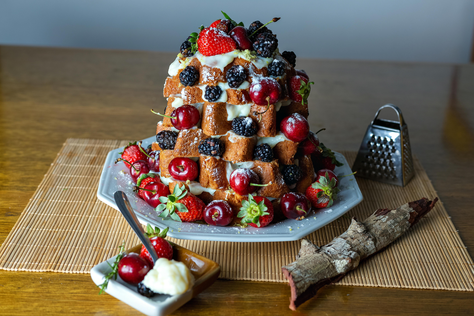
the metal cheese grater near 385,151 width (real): 58 mm
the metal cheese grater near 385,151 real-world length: 87 mm
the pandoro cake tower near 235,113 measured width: 136 mm
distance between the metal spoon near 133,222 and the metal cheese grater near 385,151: 314 mm
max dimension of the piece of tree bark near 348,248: 147 mm
